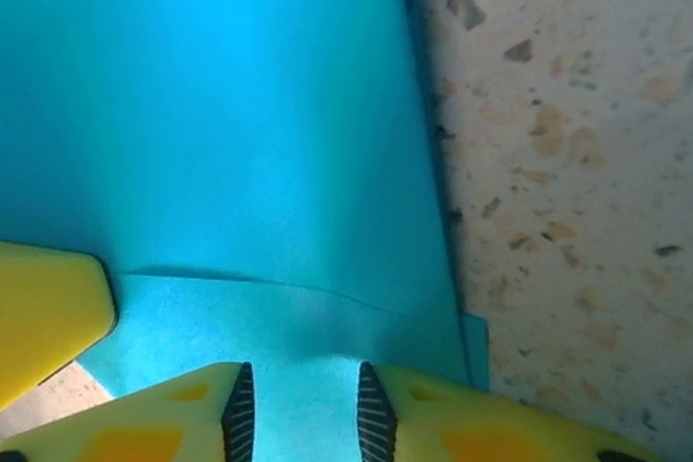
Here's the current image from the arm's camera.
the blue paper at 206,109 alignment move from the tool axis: Left by 0.016 metres; up by 0.041 metres
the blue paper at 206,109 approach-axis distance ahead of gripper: 0.019 metres
